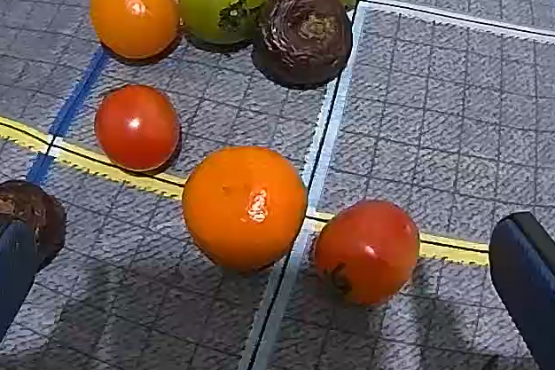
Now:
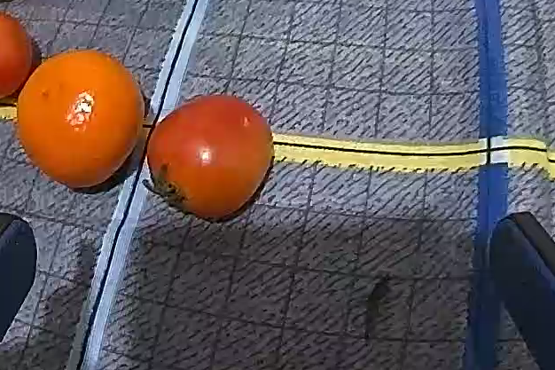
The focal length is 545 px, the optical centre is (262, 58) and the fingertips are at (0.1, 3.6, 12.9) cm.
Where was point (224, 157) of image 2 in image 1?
[385, 257]
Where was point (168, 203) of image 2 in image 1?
[326, 290]
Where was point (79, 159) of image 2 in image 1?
[249, 246]
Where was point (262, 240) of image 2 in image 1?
[398, 323]
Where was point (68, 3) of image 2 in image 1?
[206, 80]
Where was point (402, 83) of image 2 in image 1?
[511, 194]
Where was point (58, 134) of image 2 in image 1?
[234, 225]
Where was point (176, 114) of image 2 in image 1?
[345, 215]
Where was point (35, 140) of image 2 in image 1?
[210, 228]
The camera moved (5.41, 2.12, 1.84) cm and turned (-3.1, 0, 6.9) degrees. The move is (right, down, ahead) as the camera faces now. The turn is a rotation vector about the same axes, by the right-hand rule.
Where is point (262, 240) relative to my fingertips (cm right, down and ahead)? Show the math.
In image 1: (398, 323)
Lens distortion: too large to triangulate
Estimated depth ≈ 14.5 cm
Right of the camera ≈ 0.0 cm
Down from the camera ≈ 5.0 cm
Offset = (right, down, depth) - fingertips = (0.0, 5.0, 14.5) - (0.1, 3.6, 12.9) = (-0.1, 1.4, 1.6) cm
Between the fingers? maybe
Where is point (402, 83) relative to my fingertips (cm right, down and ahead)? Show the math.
In image 1: (511, 194)
Lens distortion: too large to triangulate
Estimated depth ≈ 16.8 cm
Right of the camera = (x - centre x) * depth / focal length = (402 - 262) * 16.8 / 545 = 4.3 cm
Down from the camera = (y - centre y) * depth / focal length = (83 - 58) * 16.8 / 545 = 0.8 cm
Offset = (right, down, depth) - fingertips = (4.3, 0.8, 16.8) - (0.1, 3.6, 12.9) = (4.2, -2.8, 3.9) cm
Between the fingers? no
